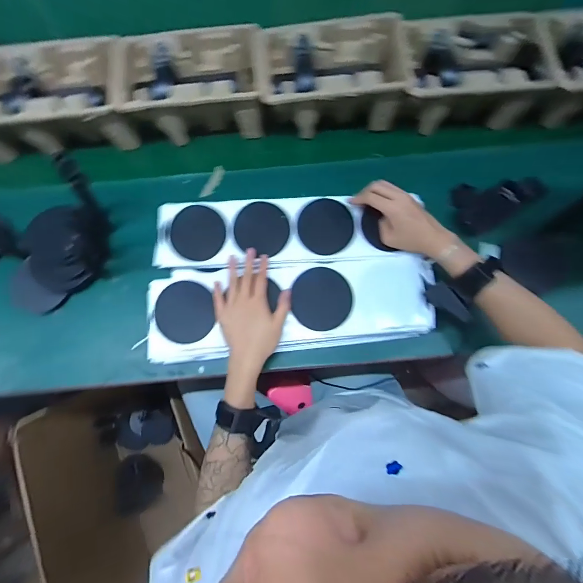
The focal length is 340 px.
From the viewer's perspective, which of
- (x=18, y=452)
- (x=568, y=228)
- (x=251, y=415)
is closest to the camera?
(x=251, y=415)

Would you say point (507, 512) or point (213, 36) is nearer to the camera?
point (507, 512)

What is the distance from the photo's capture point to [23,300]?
0.53 m

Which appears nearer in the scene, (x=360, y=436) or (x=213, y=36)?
(x=360, y=436)

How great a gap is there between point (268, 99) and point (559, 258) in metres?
0.59

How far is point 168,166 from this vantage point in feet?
2.12

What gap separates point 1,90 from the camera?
0.53 metres

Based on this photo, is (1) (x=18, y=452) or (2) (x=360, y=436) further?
(1) (x=18, y=452)

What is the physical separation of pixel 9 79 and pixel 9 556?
128.2 cm

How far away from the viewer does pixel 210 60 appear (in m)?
0.57

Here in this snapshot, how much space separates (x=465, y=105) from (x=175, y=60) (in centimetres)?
49.3

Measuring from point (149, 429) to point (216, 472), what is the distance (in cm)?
83.6

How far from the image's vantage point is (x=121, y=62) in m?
0.53

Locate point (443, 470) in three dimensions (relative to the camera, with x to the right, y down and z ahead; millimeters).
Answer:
(113, 133, 249)

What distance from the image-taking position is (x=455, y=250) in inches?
18.37

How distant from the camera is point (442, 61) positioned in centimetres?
53.9

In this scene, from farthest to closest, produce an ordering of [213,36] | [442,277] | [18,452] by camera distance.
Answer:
[18,452]
[213,36]
[442,277]

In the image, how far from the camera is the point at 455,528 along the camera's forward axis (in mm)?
220

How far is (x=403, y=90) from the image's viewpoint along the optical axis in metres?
0.51

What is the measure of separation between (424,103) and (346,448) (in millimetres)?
525

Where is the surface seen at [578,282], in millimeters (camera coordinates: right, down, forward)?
(502, -16, 587)

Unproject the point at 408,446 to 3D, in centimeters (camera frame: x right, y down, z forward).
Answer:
(9.9, 13.1, 28.4)

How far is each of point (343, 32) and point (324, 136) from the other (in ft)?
0.51
